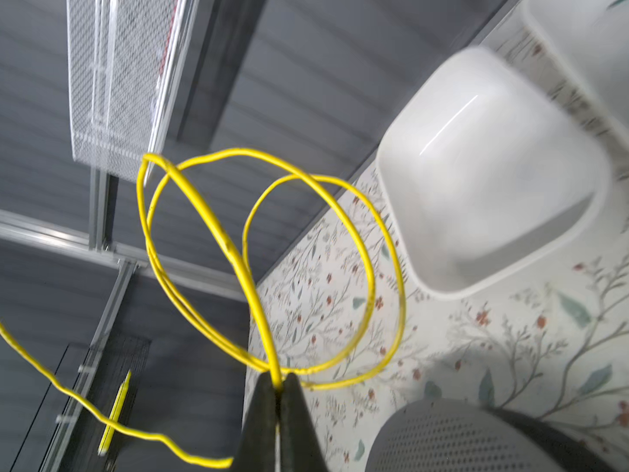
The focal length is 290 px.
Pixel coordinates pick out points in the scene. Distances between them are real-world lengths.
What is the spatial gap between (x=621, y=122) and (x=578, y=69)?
57mm

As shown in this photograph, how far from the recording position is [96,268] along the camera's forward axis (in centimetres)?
72.8

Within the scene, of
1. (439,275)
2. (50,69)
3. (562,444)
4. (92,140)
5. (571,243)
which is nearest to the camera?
(562,444)

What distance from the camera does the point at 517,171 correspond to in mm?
315

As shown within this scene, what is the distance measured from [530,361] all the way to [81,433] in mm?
765

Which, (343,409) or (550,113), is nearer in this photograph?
(550,113)

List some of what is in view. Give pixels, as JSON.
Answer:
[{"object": "yellow wire", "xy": [221, 236]}]

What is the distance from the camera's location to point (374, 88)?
0.485 metres

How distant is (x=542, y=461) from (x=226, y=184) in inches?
23.09

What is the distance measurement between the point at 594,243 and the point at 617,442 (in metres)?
0.125

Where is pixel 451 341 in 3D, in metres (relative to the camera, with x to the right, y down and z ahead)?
(0.140, 0.102, 0.327)

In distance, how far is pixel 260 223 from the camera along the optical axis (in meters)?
0.731

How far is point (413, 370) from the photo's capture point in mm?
356

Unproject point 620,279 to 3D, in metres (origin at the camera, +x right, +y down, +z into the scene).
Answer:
(0.215, 0.028, 0.237)

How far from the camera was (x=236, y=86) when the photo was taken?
459 millimetres

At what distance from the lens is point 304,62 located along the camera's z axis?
0.443 m

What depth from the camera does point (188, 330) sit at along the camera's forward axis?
31.11 inches

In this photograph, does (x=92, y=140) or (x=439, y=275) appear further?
(x=92, y=140)
